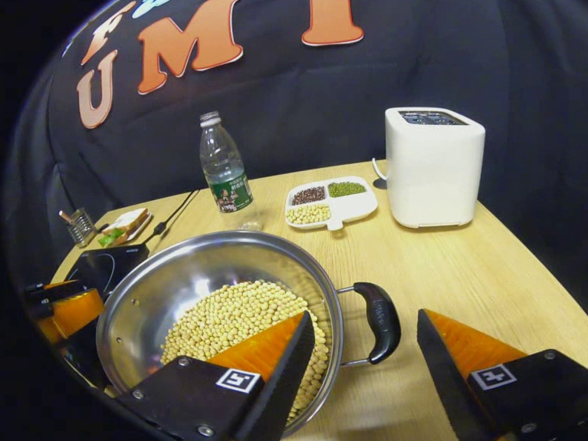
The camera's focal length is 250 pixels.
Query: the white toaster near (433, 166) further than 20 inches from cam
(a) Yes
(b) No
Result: (b) No
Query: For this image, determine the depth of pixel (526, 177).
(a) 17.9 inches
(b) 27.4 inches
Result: (a) 17.9 inches
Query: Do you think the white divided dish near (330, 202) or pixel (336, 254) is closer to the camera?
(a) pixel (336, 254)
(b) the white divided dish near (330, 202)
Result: (a) pixel (336, 254)
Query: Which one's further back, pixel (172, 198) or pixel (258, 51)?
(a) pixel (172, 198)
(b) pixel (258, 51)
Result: (a) pixel (172, 198)
